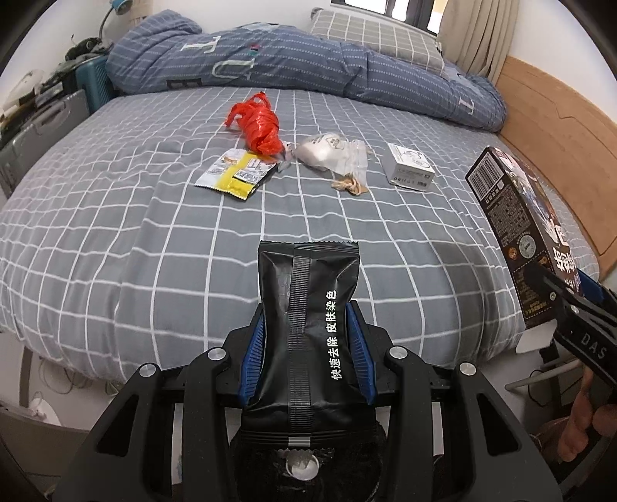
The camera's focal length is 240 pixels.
- depth of the white mask at pixel <332, 155>
Answer in centimeters. No need to be exact. Spell it out.
- Thirty-two centimetres.
- How much deeper does the red plastic bag at pixel <257, 126> sit in the image than the bed at pixel <116, 232>? Answer in centimeters. No need to be exact. Spell it out.
- Ten centimetres.
- Is point <284, 414> more remote from the camera than point <266, 75>? Write 1 for yes and 0 for no.
- 0
- Compared with the yellow wrapper at pixel <235, 174>, is the black foil packet at pixel <309, 309> farther from the camera? Write 1 for yes and 0 for no.
- 0
